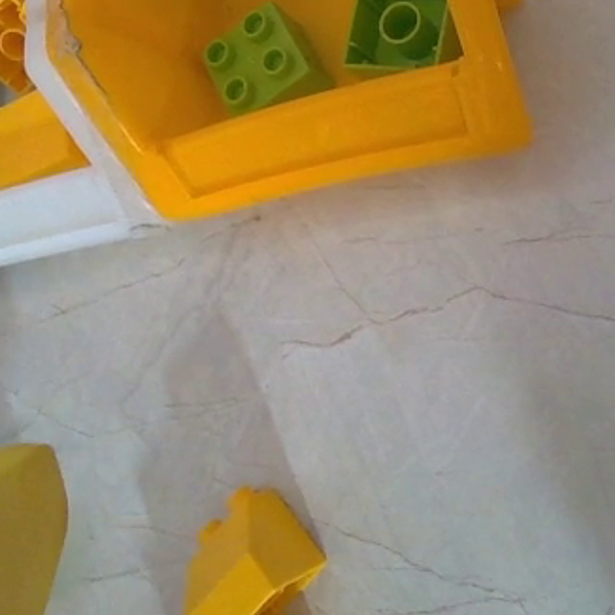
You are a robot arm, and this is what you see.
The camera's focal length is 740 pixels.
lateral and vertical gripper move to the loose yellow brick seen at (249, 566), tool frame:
3.0 centimeters left, 11.1 centimeters down
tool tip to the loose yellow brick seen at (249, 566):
13.5 centimeters
